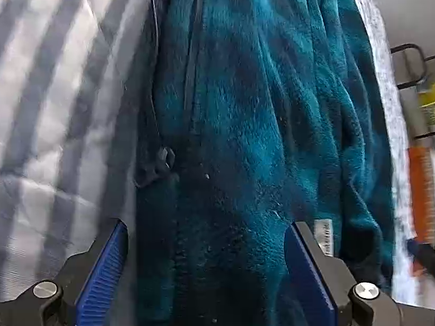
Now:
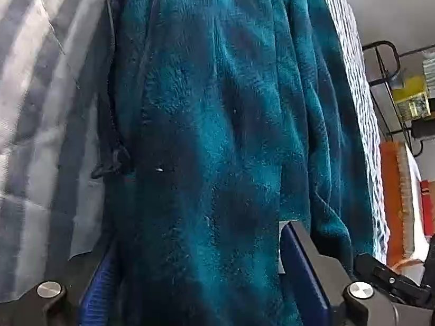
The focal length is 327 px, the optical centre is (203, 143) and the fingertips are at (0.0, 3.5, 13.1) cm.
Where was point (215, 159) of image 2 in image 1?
[266, 164]
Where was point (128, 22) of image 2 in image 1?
[172, 29]
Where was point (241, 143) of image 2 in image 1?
[287, 148]
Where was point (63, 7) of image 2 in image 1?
[110, 10]
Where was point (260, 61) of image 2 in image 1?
[300, 67]
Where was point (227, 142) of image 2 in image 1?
[275, 148]
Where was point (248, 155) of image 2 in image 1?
[293, 160]
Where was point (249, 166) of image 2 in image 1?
[294, 169]
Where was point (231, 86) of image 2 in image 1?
[276, 94]
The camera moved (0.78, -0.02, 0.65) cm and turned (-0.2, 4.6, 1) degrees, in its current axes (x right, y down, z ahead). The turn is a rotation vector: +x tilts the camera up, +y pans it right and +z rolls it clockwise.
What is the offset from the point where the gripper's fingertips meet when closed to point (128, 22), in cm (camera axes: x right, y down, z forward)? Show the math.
Match in image 1: (172, 29)
Lens distortion: too large to triangulate
Depth by eye: about 13.1 cm
Right of the camera: about -3.2 cm
Down from the camera: about -5.2 cm
Offset = (right, down, depth) - fingertips = (-3.2, -5.2, 13.1) - (0.0, 3.5, 13.1) = (-3.2, -8.7, 0.0) cm
If I closed now, would that point be between the fingertips? no
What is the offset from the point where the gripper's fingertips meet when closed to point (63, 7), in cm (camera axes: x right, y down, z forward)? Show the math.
Match in image 1: (110, 10)
Lens distortion: too large to triangulate
Depth by eye: about 12.9 cm
Right of the camera: about -6.4 cm
Down from the camera: about -6.2 cm
Offset = (right, down, depth) - fingertips = (-6.4, -6.2, 12.9) - (0.0, 3.5, 13.1) = (-6.4, -9.7, -0.2) cm
If I closed now, would that point be between the fingertips? no
